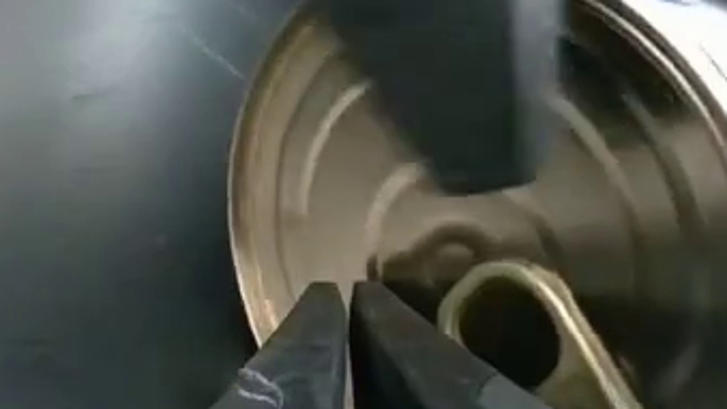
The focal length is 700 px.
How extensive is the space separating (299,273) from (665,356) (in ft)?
0.20

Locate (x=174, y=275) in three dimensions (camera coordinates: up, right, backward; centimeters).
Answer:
(-1.3, -3.6, -12.9)

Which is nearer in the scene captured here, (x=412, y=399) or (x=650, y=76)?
(x=412, y=399)

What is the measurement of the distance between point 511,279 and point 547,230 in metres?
0.01

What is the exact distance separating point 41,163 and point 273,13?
0.10 m

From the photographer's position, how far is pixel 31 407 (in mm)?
102

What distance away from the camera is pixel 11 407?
0.329 feet

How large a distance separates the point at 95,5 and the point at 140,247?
0.08 metres

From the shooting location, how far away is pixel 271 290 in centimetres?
12.5

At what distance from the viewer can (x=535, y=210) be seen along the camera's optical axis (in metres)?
0.12

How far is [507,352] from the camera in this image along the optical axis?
11.9 centimetres

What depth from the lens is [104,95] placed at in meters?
0.15

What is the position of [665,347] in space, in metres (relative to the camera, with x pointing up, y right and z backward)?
(-0.022, 0.045, -0.109)

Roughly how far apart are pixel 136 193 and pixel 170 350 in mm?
36

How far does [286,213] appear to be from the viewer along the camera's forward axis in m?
0.12

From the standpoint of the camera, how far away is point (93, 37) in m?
0.17

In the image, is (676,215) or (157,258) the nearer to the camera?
(676,215)

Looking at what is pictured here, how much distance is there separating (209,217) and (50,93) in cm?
4.6

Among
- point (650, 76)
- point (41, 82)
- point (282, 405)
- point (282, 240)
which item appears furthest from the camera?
point (41, 82)

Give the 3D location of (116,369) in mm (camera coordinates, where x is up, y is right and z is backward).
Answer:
(-27, -41, -112)

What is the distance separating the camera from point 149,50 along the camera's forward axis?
170 mm

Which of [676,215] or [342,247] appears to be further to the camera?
[342,247]

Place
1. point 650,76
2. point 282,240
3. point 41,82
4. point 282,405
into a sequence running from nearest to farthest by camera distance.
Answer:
point 282,405
point 650,76
point 282,240
point 41,82
